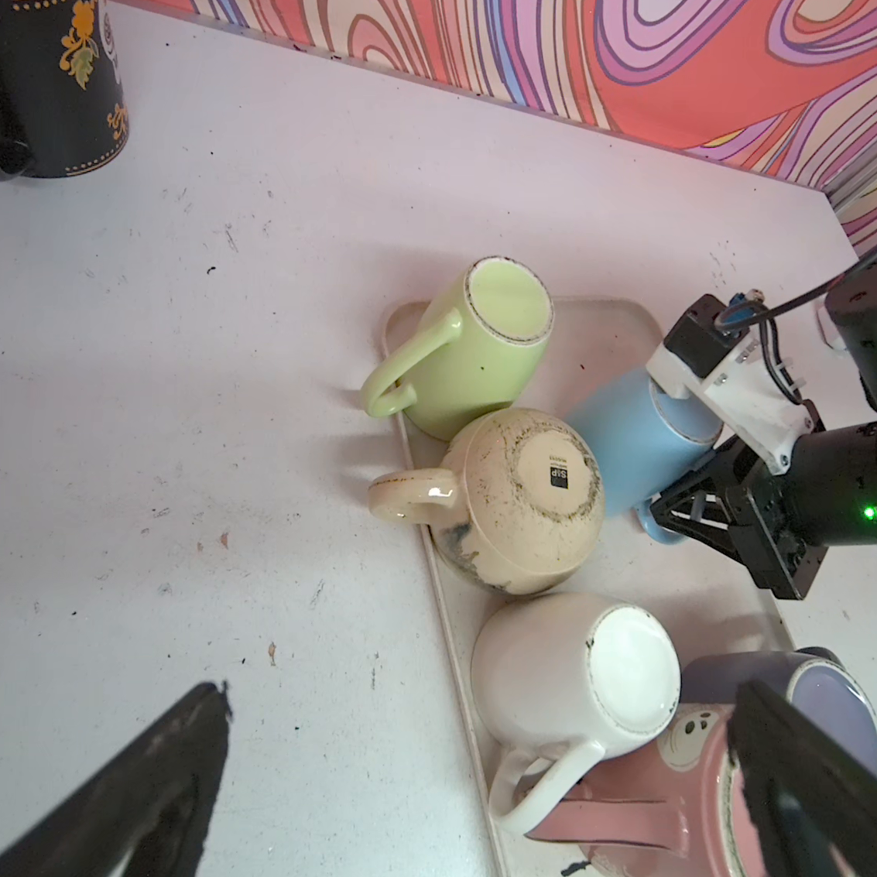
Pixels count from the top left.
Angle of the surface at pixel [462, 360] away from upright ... 12 degrees
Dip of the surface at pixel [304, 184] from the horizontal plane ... 0 degrees
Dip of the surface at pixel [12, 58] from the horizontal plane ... 86 degrees
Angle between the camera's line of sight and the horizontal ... 61 degrees
